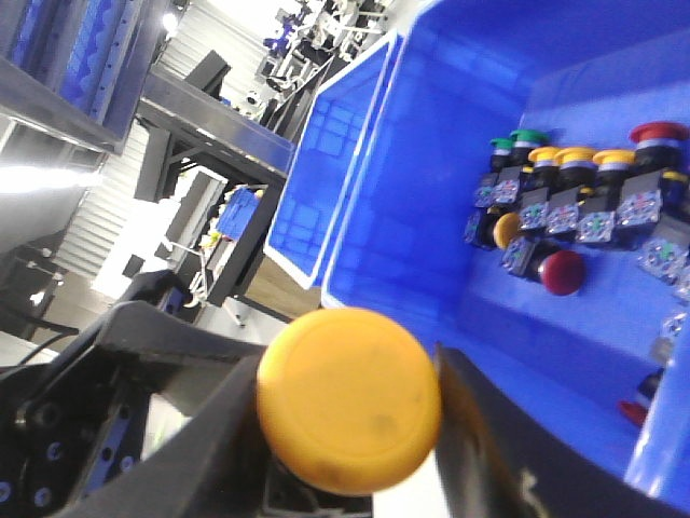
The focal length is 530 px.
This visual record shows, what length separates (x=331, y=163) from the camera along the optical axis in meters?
1.031

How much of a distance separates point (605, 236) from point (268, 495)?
0.365 m

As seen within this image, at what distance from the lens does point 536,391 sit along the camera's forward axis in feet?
1.396

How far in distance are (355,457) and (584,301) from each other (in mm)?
374

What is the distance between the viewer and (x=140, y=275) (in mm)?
211

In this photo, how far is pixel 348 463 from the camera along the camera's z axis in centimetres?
9.3

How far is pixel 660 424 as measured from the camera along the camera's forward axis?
177 millimetres

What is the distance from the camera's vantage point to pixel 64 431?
0.171 metres

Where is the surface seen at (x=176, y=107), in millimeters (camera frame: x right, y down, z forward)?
(-338, -274, 1037)

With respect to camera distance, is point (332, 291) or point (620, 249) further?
point (332, 291)

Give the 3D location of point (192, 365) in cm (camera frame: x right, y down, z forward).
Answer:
(-5.3, 4.0, 17.9)

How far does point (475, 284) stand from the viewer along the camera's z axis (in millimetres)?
569

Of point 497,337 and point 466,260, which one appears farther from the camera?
point 466,260

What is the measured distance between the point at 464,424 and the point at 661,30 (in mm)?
441

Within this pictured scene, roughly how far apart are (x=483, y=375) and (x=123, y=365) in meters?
0.139

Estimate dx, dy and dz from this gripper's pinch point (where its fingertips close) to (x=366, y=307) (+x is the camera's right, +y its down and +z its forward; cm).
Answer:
(1.8, 3.3, 45.8)

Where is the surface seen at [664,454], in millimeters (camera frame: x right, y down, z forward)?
(102, 67, 173)

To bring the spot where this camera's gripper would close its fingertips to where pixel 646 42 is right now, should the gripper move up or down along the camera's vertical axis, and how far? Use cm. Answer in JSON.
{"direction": "up", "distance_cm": 19.8}

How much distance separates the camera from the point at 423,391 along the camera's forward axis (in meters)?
0.101

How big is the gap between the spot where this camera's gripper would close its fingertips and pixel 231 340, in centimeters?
8.1

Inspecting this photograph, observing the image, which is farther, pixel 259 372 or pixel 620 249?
pixel 620 249

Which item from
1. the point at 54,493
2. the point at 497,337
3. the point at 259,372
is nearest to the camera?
the point at 259,372

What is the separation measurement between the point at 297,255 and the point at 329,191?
14.2 centimetres

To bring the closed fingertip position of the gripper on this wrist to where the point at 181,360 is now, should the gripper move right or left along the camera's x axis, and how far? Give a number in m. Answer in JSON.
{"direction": "left", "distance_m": 0.057}

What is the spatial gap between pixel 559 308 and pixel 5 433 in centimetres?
39.8

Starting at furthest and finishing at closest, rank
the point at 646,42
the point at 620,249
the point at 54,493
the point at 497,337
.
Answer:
the point at 497,337 → the point at 646,42 → the point at 620,249 → the point at 54,493

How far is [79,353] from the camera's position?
18.3cm
